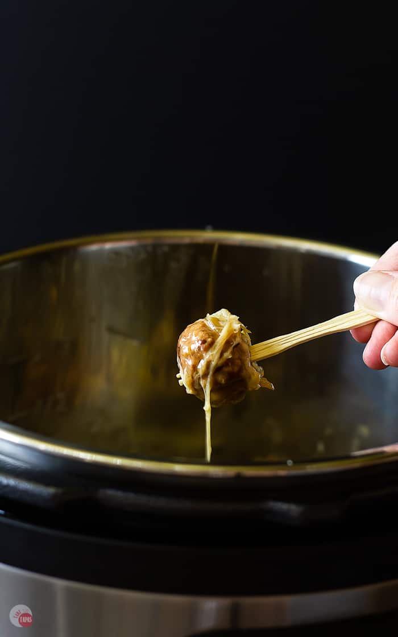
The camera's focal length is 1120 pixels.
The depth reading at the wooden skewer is 0.48 metres.
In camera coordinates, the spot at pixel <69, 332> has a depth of 0.65 metres.
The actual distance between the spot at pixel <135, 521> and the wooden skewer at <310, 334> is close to 0.13 metres.
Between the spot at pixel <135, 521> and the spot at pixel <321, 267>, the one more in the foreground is the spot at pixel <135, 521>.
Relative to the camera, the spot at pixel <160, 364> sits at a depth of 0.67 metres.
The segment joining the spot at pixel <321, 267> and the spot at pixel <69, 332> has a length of 0.15 metres.
